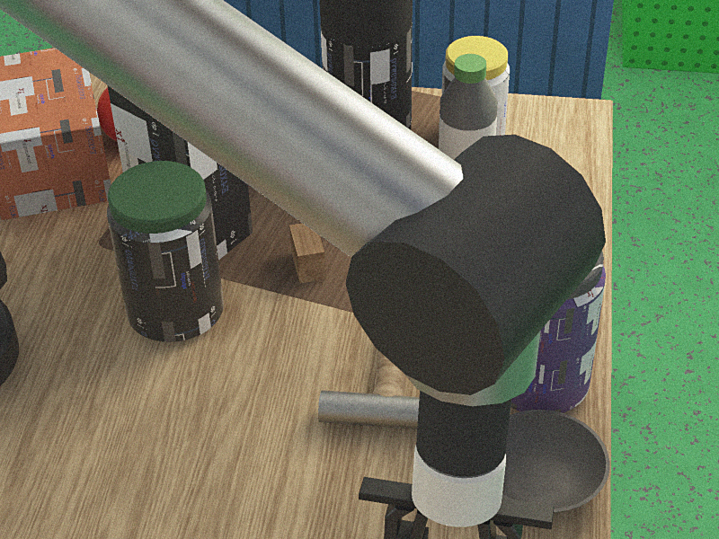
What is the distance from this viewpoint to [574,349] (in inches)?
41.42

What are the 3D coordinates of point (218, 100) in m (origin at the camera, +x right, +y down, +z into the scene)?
(-0.076, -0.091, 0.712)

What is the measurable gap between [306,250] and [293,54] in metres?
0.49

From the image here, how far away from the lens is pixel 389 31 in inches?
48.52

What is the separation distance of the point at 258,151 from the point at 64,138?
23.37 inches

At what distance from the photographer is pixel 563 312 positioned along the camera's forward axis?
1.02 meters

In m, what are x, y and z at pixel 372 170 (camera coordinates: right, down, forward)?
(0.007, -0.053, 0.703)

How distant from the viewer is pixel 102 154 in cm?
128.2

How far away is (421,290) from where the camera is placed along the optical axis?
687 mm

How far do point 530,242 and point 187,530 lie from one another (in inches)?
18.14

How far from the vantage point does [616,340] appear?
7.331 feet

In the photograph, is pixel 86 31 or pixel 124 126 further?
pixel 124 126

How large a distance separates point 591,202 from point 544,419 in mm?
389

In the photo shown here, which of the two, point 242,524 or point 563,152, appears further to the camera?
point 563,152

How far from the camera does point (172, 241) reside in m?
1.09

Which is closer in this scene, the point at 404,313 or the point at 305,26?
the point at 404,313

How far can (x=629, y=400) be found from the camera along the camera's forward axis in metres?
2.14
